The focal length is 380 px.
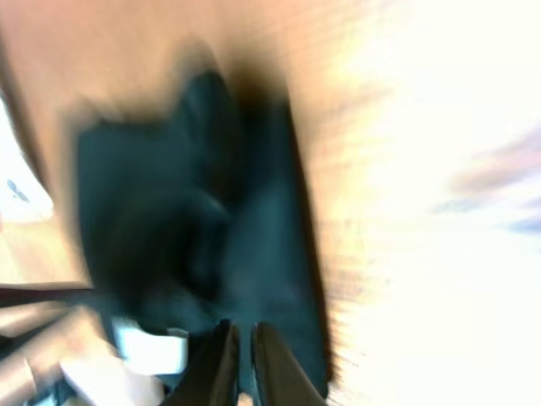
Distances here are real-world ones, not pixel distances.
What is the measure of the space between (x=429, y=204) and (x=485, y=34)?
0.214ft

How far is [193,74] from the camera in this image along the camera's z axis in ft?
0.711

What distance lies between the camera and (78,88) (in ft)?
1.110

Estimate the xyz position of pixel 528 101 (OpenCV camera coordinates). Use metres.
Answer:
(0.085, -0.033, 0.130)

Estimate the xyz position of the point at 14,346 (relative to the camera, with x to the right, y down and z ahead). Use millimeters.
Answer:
(-150, 84, 210)

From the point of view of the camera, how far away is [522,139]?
0.441 feet

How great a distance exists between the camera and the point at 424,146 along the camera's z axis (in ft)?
0.513

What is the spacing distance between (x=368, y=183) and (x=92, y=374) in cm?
68.9

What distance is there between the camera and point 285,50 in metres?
0.183

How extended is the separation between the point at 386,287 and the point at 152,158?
0.501 feet

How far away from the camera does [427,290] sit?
0.177 meters

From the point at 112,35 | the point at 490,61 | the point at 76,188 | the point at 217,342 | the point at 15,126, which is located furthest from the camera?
the point at 15,126

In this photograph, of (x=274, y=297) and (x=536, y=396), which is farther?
(x=274, y=297)

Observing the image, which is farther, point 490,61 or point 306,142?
point 306,142

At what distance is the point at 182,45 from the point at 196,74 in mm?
30

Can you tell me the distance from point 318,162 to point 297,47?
55mm

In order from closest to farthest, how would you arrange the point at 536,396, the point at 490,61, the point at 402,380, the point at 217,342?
1. the point at 217,342
2. the point at 490,61
3. the point at 536,396
4. the point at 402,380

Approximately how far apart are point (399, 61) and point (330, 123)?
0.041 metres

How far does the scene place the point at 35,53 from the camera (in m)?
0.380

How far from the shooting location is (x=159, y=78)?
0.836 feet

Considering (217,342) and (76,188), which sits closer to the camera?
(217,342)

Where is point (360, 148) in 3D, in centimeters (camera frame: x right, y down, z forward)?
(4.0, -2.5, 17.5)

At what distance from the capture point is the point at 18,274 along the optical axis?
852 mm
